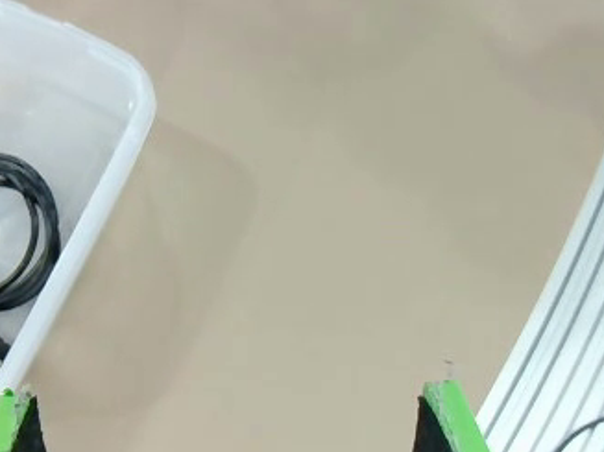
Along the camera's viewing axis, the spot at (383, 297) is 55 centimeters out.
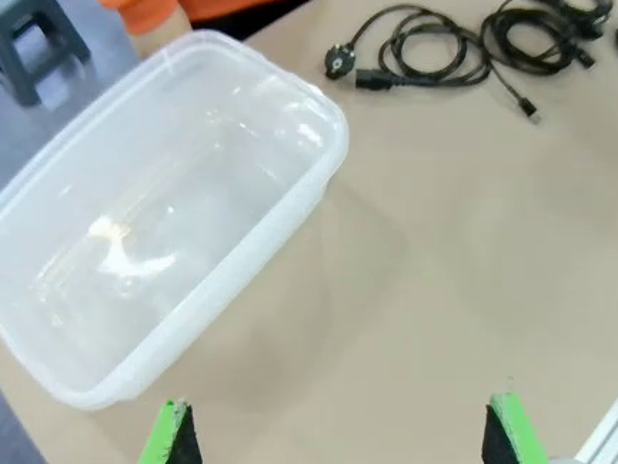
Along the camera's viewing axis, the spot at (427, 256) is 51 centimeters out.
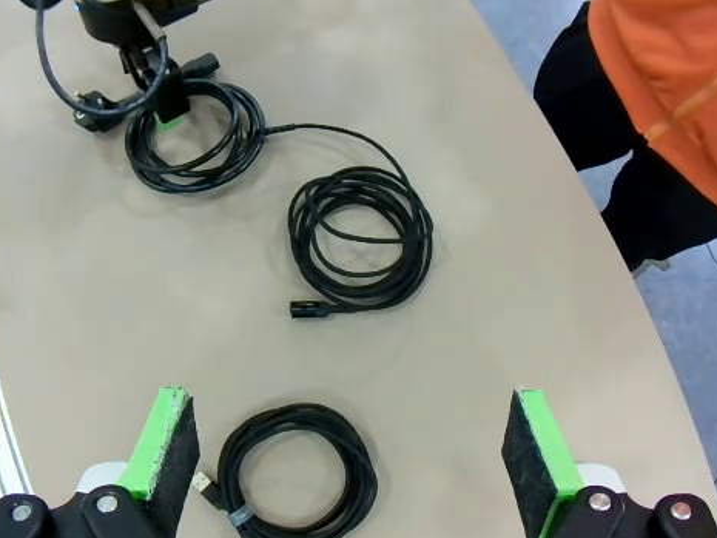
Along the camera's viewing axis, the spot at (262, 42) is 55 centimeters out.
